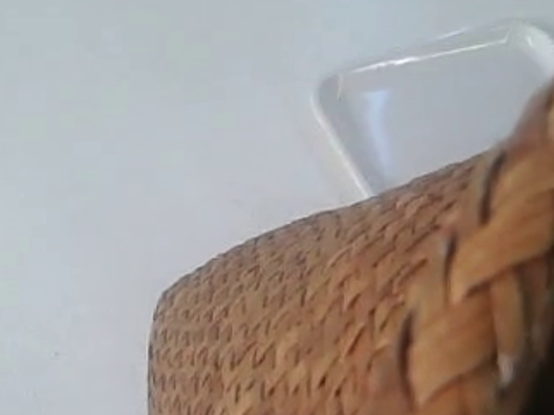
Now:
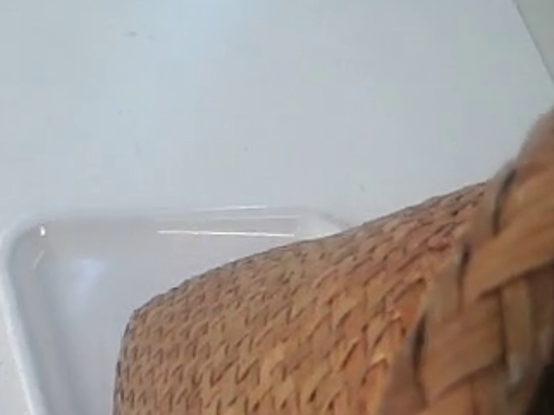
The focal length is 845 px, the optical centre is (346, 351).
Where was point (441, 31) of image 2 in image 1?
out of view
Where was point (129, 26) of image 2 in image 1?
out of view
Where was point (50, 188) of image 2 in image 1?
[327, 60]
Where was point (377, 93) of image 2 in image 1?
out of view
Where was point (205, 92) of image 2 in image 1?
out of view
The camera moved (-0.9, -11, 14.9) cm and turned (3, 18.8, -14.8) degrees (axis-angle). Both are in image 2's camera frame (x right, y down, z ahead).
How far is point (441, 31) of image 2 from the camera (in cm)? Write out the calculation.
Match in image 1: out of view, so can't triangulate
Depth ≈ 67.2 cm
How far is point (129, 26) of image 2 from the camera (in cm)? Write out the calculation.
Match in image 1: out of view, so can't triangulate
Depth ≈ 49.1 cm
